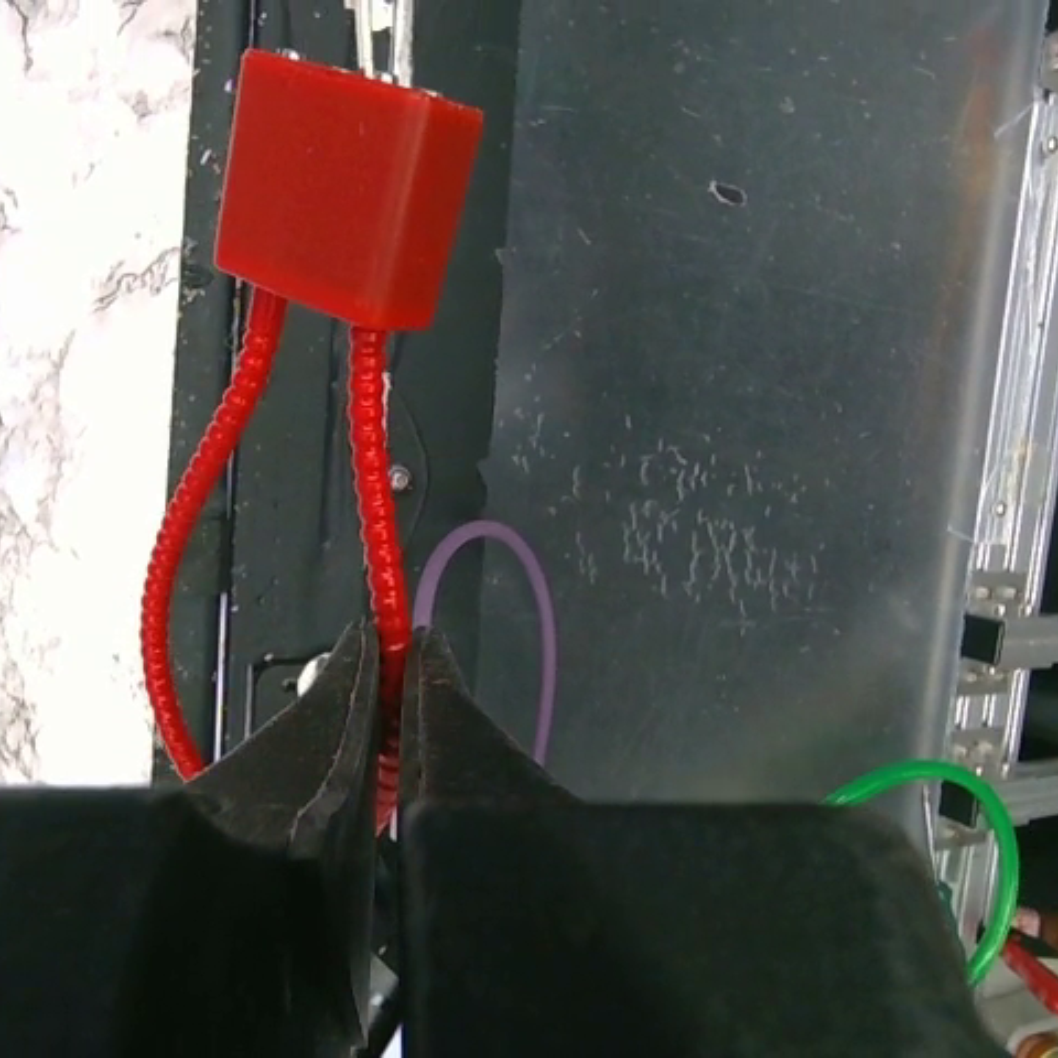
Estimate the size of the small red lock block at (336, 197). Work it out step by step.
Actual size ≈ 2.7 cm
Edge pixels: (309, 308), (367, 77)
Size in pixels = √((367 − 309)² + (308 − 77)²) = 238 px
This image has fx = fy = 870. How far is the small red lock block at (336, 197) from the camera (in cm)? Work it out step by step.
Distance from the camera = focal length × actual size / size in pixels = 870 × 2.7 / 238 = 9.9 cm
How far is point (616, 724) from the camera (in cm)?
47.9
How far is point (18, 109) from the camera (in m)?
0.325
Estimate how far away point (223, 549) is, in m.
0.384
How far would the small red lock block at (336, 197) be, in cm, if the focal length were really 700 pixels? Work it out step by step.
Distance from the camera = focal length × actual size / size in pixels = 700 × 2.7 / 238 = 7.9 cm
